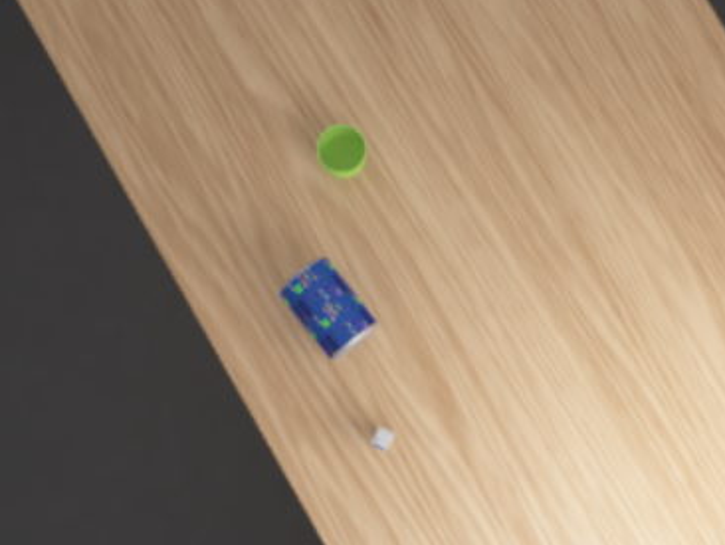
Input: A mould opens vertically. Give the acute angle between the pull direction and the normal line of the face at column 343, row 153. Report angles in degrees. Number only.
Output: 0
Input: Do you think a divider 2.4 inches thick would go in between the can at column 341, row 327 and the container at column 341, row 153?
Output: Yes
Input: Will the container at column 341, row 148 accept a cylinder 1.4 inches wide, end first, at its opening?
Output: Yes
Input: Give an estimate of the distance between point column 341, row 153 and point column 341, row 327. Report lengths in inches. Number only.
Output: 9.5
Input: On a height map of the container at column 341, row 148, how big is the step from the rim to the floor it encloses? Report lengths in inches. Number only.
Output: 1.3
